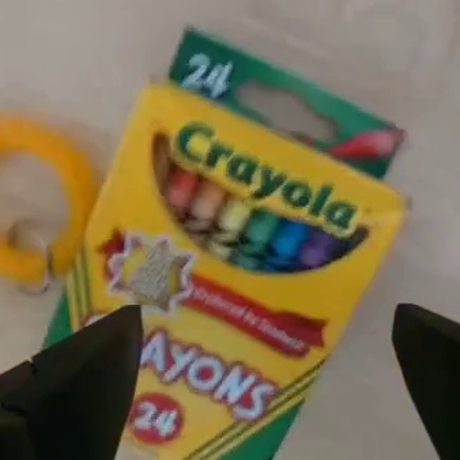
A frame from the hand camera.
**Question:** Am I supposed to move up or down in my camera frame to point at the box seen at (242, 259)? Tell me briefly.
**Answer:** That's a move up.

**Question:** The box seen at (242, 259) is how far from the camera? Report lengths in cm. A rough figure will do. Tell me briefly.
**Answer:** 12 cm, roughly.

